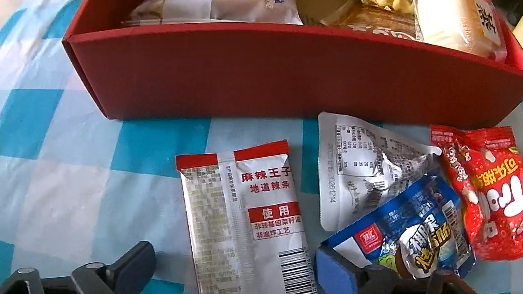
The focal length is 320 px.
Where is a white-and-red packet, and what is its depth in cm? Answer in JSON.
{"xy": [250, 239], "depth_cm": 15.1}
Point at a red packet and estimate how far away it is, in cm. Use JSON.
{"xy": [499, 197], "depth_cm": 14.9}
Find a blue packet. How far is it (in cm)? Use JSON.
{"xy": [419, 231], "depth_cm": 14.3}
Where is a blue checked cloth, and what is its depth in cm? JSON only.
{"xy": [27, 155], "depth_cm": 17.5}
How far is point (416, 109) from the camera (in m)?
0.168
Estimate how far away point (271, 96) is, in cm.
16.3
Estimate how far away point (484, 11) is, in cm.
13.3
